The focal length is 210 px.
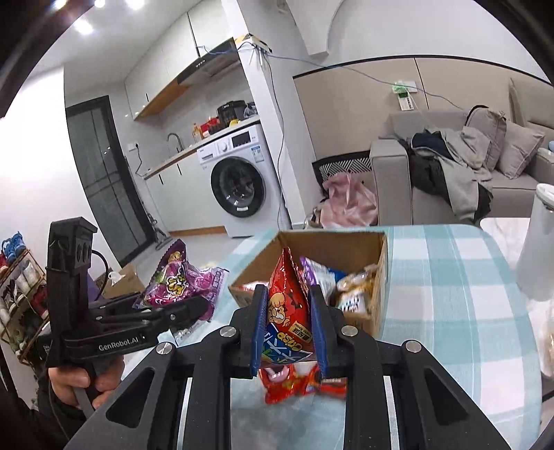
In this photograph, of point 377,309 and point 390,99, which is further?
point 390,99

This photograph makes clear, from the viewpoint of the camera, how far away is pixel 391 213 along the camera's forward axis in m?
1.21

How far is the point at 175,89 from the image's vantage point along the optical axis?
1.84 metres

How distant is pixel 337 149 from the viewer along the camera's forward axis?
6.351 ft

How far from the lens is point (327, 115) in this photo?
1785 millimetres

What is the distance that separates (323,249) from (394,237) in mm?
227

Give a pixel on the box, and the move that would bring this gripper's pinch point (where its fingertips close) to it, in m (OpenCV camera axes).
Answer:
[379,273], offset (0.116, 0.007, 0.119)

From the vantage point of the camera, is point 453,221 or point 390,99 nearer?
point 453,221

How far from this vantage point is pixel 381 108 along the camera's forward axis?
1514 mm

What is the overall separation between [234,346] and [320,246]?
34.8cm

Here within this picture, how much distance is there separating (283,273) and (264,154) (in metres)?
1.67

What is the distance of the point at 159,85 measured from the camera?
1.65 m

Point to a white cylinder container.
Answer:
(537,242)

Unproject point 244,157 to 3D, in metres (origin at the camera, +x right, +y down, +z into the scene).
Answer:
(-0.354, -0.690, 1.667)

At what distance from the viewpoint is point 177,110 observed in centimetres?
228.6

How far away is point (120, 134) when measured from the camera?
6.456ft

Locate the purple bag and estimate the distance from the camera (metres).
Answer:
(184, 284), 0.222 metres

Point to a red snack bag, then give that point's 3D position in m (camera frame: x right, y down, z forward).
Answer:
[287, 312], at (0.001, 0.037, 0.105)

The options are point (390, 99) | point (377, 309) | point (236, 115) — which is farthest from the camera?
point (236, 115)

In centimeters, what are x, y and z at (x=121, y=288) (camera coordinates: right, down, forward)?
(-126.5, 37.8, 123.1)

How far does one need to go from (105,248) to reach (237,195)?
1.42 meters
